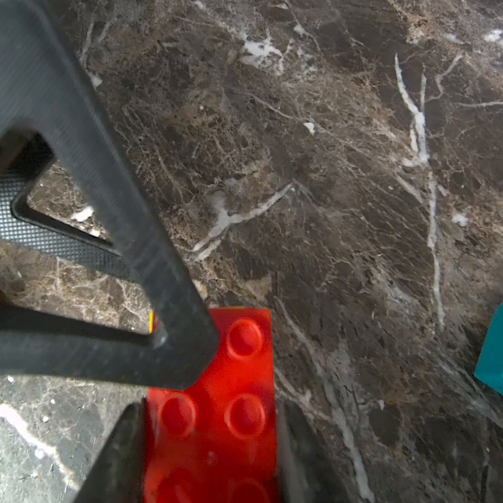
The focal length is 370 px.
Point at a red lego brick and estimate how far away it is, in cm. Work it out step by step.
Location: (211, 424)
Endpoints: (147, 420), (275, 420)
Size in pixels = 275 - 147 = 128 px
Actual size ≈ 2.9 cm
Depth = focal length * actual size / size in pixels = 370 * 2.9 / 128 = 8.4 cm
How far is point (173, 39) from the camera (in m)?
0.258
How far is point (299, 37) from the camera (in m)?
0.262
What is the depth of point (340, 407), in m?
0.184
